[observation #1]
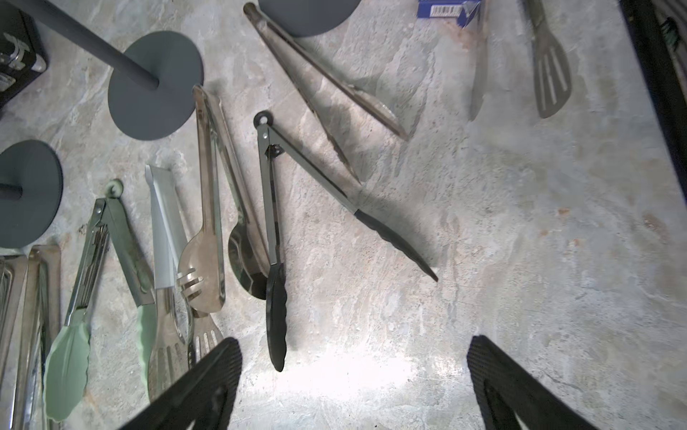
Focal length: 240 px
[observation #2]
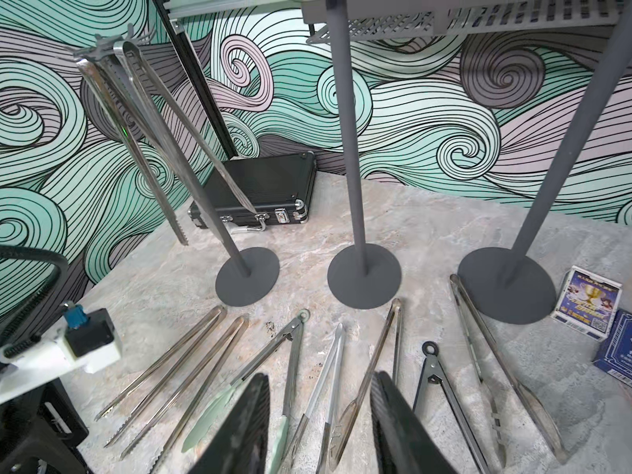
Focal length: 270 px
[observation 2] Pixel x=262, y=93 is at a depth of 72.9 cm.
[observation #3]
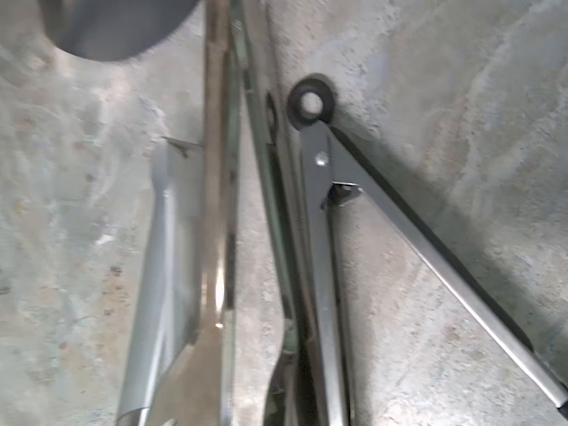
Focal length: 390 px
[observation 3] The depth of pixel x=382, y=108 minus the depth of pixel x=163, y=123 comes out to -4.9 cm.
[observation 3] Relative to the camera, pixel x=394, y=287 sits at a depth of 17.6 cm.
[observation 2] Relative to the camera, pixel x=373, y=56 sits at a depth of 53.2 cm.
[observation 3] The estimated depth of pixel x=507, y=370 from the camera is 15.6 cm.
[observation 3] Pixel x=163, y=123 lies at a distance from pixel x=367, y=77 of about 11.0 cm.
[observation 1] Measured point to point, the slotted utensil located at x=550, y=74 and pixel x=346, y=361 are 33.7 cm apart.
